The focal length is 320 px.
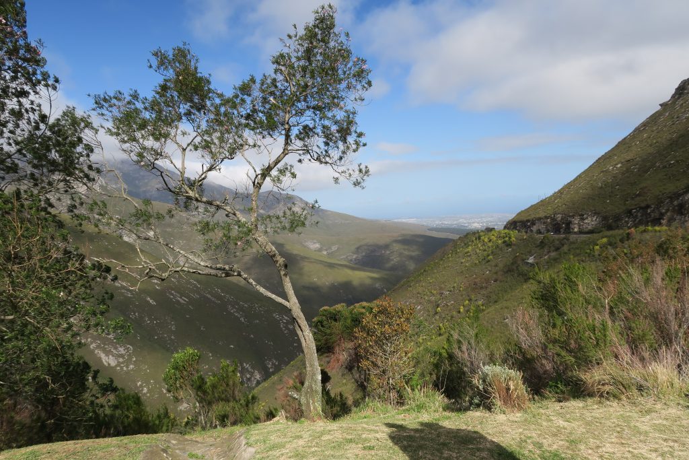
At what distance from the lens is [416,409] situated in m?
10.3

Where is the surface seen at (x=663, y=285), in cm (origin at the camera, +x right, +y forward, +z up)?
(1001, 1006, -175)

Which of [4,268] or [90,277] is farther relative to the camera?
[90,277]

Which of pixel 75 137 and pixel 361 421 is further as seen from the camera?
pixel 75 137

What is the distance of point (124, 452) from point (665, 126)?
101 m

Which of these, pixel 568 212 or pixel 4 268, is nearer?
pixel 4 268

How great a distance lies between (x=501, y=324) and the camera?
31141 mm

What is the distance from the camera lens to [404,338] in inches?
661

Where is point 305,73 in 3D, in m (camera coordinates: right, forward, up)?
(-1.92, 15.93, 7.80)

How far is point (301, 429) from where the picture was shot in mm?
8820

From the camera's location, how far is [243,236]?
15164 mm

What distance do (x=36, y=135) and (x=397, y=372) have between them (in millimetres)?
18803

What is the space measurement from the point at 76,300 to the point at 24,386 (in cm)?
541

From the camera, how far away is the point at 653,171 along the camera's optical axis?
56375 mm

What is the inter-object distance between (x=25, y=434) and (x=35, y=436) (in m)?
1.35

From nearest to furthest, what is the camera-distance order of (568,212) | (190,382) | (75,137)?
(75,137) → (190,382) → (568,212)

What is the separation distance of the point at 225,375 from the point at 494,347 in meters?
22.8

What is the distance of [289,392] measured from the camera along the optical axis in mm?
15352

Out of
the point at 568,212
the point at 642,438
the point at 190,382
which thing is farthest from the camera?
the point at 568,212

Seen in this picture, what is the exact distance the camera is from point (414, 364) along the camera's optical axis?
59.5 feet

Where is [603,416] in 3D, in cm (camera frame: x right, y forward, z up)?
(568, 704, -410)

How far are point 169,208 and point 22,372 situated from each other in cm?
985

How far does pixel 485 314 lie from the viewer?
3575cm
